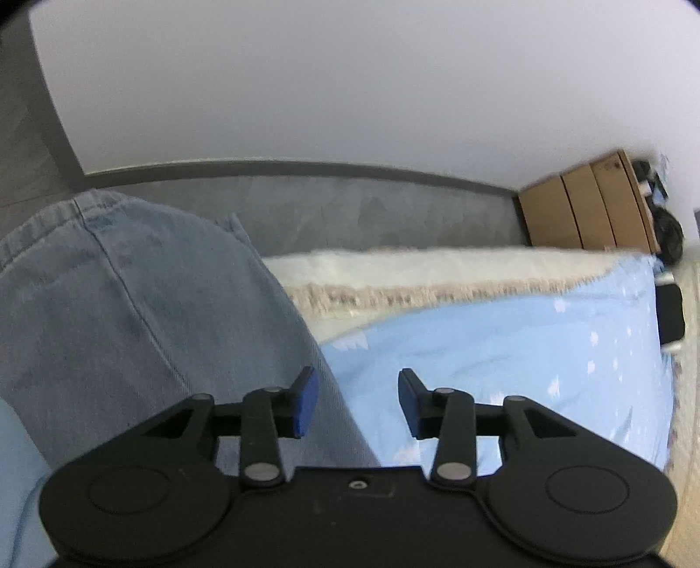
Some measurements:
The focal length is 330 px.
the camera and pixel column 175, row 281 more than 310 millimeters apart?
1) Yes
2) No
2) No
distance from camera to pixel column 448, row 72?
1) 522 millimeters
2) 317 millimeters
1) 522 millimeters
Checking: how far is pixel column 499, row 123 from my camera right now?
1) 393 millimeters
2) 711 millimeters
2) 711 millimeters
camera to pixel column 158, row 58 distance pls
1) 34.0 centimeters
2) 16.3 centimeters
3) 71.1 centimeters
1) 34.0 centimeters
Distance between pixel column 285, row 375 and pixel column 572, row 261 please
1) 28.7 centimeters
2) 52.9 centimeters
2) 52.9 centimeters
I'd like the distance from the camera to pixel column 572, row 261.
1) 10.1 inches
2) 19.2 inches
2) 19.2 inches
